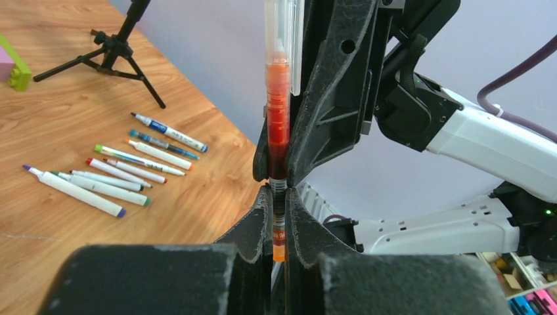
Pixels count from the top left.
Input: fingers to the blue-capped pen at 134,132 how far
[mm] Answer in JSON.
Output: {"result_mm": 371}
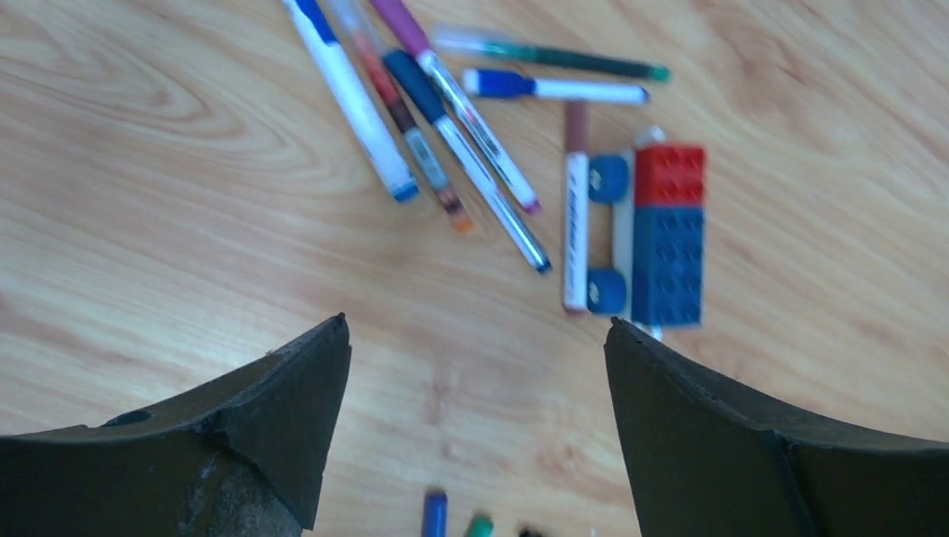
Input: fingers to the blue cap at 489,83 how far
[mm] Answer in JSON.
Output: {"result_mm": 155}
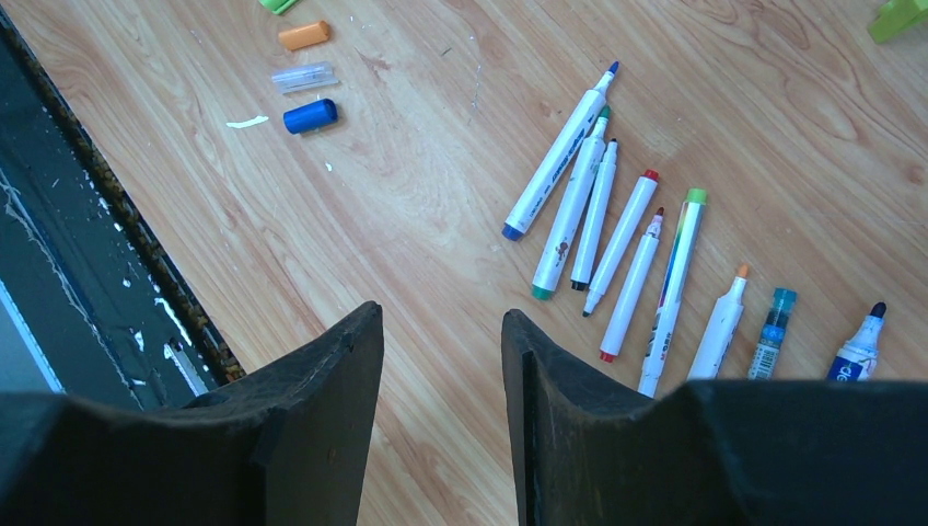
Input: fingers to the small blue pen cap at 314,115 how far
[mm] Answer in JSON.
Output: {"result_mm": 199}
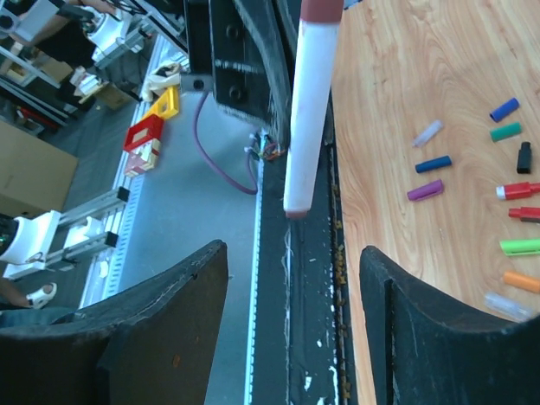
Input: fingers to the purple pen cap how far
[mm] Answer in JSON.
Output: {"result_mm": 317}
